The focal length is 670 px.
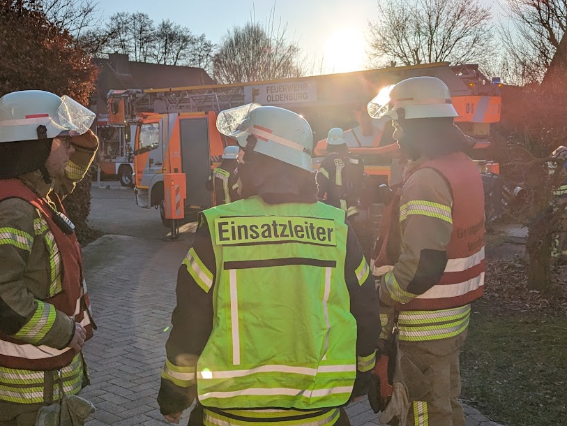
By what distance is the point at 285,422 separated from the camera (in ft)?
7.41

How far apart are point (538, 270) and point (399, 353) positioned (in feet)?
17.2

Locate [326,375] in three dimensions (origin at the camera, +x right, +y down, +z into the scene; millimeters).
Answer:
(147, 552, 2266)

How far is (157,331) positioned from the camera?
7.08 meters

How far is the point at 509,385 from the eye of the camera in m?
5.38

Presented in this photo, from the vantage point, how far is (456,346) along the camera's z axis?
321 cm

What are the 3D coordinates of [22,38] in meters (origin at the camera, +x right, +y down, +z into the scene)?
(-4.06, -2.72, 10.49)

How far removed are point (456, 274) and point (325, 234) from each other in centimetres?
113

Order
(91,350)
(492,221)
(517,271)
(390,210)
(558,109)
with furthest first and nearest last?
(558,109) → (492,221) → (517,271) → (91,350) → (390,210)

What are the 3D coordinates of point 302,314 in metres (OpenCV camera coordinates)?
(0.06, 0.34, 2.22)

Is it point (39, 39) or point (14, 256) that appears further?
point (39, 39)

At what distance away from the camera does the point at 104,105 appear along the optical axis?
43884 millimetres

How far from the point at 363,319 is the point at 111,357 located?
14.1ft

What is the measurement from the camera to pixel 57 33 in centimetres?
1155

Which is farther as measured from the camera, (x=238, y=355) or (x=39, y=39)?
(x=39, y=39)

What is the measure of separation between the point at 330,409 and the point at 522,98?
17978 millimetres

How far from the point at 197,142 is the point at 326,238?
40.8ft

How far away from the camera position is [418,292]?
9.74ft

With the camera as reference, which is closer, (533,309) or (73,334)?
(73,334)

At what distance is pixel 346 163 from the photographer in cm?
1058

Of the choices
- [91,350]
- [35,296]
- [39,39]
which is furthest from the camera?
[39,39]

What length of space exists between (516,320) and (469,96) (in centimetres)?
740

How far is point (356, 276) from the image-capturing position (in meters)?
2.40
